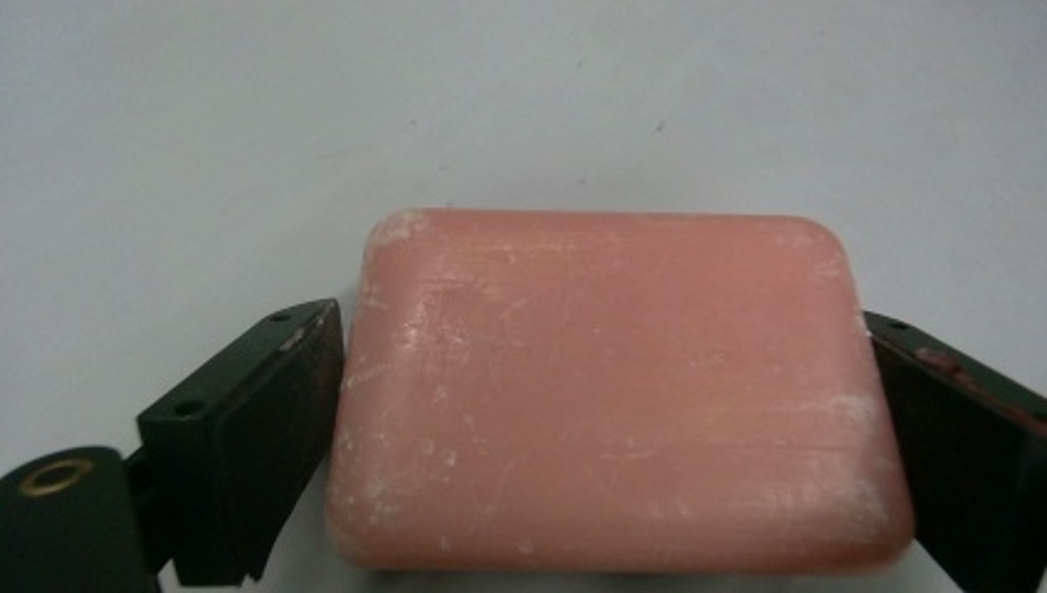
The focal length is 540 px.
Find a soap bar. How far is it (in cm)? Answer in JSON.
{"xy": [611, 396], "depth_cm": 6.5}
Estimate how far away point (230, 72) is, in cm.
13.2
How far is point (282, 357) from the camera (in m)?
0.07
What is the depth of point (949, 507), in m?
0.07
